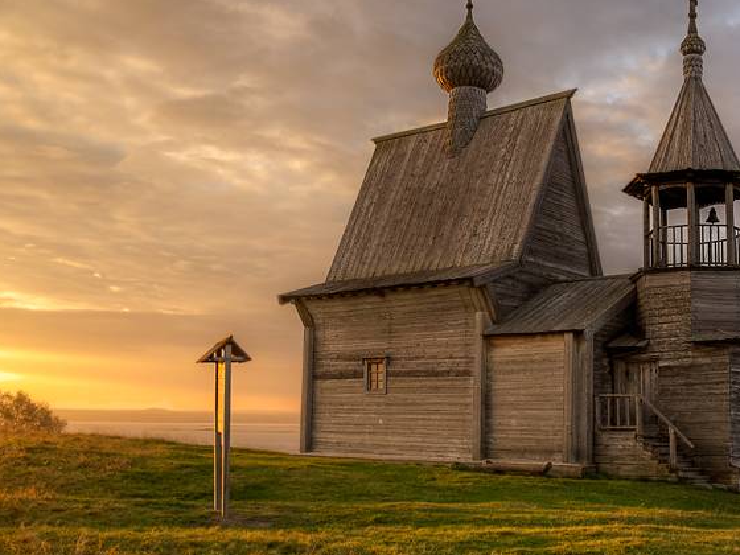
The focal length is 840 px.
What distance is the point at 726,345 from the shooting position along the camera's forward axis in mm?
22041

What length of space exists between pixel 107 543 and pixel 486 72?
2541cm

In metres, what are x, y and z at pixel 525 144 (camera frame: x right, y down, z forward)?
(5.51, -4.70, 29.28)

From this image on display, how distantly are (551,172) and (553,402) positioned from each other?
29.6ft

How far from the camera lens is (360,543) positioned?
1157 centimetres

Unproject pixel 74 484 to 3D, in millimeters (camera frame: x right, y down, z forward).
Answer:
(-6243, 4485, 19119)

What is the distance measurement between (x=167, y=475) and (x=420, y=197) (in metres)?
15.0

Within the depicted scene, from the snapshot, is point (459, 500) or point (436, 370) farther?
point (436, 370)

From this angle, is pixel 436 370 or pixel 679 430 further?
pixel 436 370

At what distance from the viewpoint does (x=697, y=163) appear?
23.9 m

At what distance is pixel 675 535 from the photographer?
12366 mm

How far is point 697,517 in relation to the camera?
1533 centimetres

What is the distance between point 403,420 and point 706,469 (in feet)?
32.9

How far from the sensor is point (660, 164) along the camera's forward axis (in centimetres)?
2453

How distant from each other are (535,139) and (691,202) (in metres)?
6.96

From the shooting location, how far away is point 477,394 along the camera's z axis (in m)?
25.1

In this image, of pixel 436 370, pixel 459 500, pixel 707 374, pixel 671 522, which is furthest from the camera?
pixel 436 370

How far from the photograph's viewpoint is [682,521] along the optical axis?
14777 mm

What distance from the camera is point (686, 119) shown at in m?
24.8

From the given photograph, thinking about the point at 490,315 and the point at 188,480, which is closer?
the point at 188,480

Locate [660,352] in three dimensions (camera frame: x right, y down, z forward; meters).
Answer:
(8.40, 2.14, 23.22)

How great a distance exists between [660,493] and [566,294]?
827 centimetres

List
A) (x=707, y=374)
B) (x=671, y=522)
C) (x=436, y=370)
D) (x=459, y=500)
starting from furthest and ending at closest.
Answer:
(x=436, y=370), (x=707, y=374), (x=459, y=500), (x=671, y=522)
